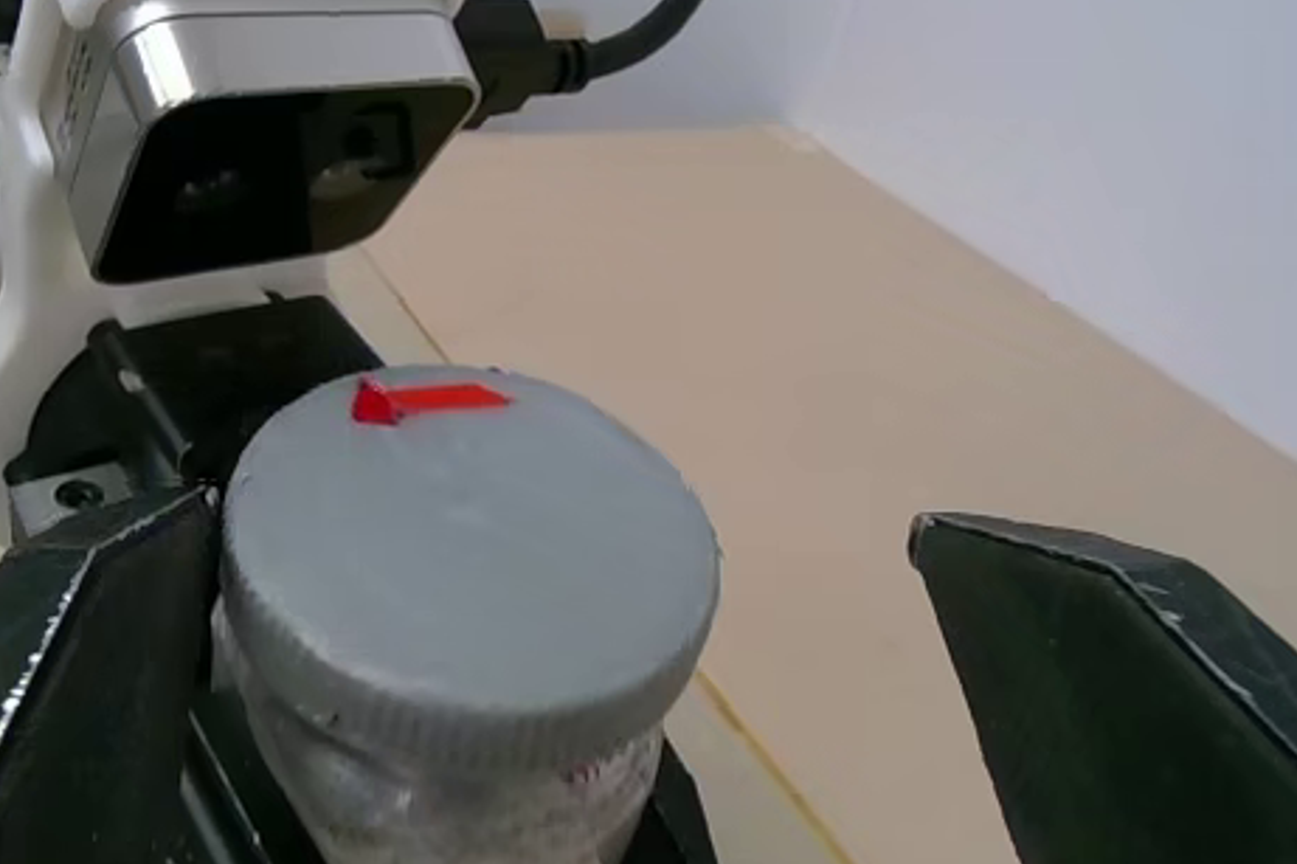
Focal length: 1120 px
width check, the lid located at 462,530 vs 2.7 in: is it wider
(Y/N) N
